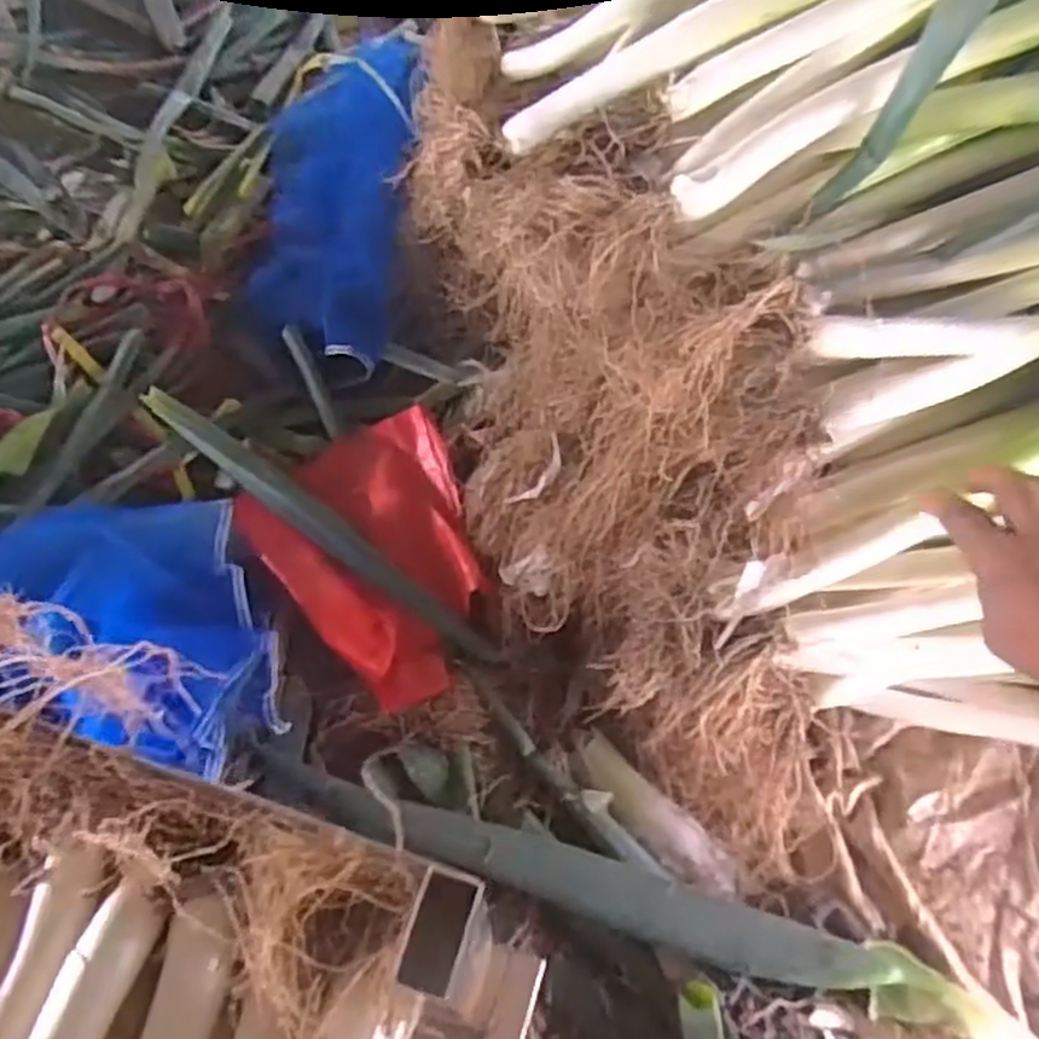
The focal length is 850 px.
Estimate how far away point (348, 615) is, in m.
0.73
